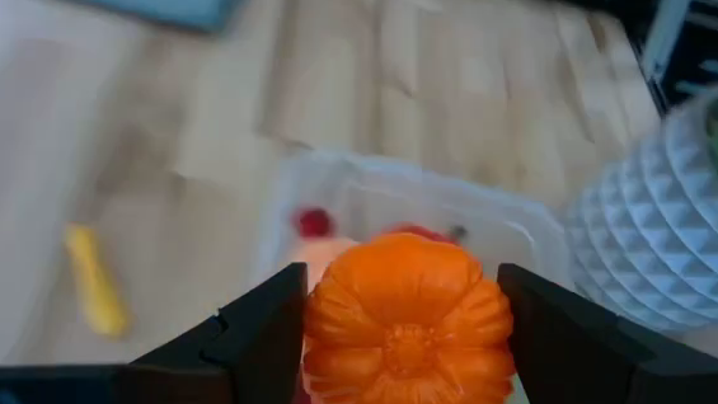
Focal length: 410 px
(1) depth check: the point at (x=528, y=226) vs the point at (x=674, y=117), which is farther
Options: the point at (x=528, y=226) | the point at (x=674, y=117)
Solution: the point at (x=528, y=226)
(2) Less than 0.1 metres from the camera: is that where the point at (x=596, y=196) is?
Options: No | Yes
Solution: No
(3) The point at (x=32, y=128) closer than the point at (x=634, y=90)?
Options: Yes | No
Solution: Yes
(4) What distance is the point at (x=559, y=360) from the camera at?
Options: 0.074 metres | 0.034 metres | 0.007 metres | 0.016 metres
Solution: 0.074 metres
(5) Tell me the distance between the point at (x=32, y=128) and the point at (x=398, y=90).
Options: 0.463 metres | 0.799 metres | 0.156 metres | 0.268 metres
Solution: 0.268 metres
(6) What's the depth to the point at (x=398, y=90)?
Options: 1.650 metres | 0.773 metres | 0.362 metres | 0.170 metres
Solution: 0.362 metres
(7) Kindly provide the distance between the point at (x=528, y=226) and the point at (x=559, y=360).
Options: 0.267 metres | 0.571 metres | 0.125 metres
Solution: 0.267 metres
